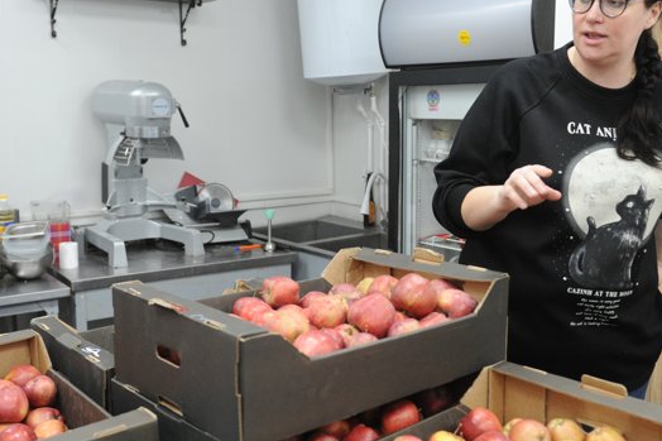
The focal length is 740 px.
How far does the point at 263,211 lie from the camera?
394 centimetres

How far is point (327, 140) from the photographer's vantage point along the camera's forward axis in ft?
13.6

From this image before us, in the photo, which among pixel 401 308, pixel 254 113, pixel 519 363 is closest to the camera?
pixel 401 308

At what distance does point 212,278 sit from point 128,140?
2.18ft

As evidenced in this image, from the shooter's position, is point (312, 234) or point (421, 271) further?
point (312, 234)

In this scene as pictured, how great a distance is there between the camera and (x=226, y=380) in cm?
97

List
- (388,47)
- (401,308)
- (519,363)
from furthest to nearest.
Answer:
(388,47), (519,363), (401,308)

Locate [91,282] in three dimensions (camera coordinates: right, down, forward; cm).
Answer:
(-85, 22, 263)

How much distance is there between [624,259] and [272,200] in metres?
2.66

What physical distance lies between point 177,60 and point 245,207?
0.82 m

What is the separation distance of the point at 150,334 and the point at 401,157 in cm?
201

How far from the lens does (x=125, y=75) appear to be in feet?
11.1

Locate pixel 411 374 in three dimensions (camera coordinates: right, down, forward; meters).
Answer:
(0.12, 0.24, 1.16)

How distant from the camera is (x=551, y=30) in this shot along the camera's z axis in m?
2.49

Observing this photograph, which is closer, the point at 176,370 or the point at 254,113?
the point at 176,370

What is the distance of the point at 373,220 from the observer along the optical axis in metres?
3.85

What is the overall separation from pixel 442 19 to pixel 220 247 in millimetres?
1300

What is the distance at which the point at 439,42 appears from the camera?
274cm

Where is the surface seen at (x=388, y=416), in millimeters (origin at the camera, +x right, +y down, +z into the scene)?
(91, 311, 1183)

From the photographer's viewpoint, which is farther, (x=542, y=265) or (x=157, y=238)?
(x=157, y=238)

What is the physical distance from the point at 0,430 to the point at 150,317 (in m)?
0.32

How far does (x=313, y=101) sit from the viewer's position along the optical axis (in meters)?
4.07

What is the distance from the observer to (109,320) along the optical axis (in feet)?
9.05
